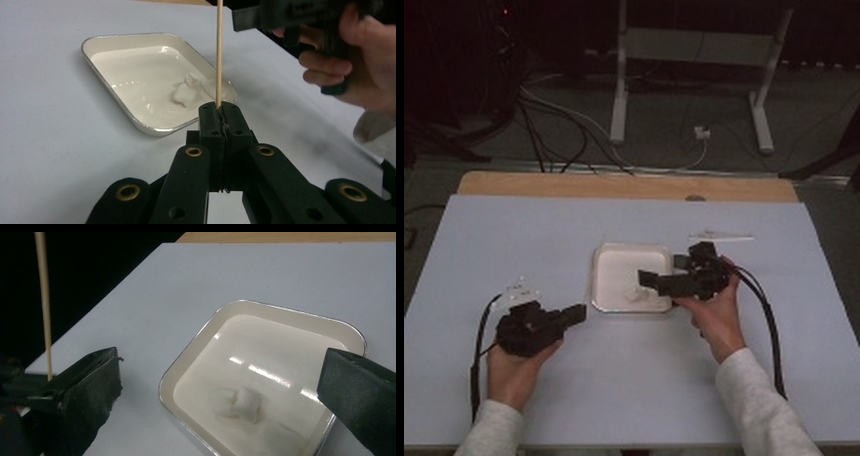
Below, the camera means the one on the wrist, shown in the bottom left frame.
The spot at 275,398 appears at a camera distance of 17.5 centimeters.
By my estimate, the lumps at 238,404 are 16.2 centimeters from the camera.
The vector from the spot at 227,242 to the lumps at 238,404 has a length of 34.7 centimeters.
In camera coordinates, the spot at 252,303 has a depth of 23.2 centimeters.
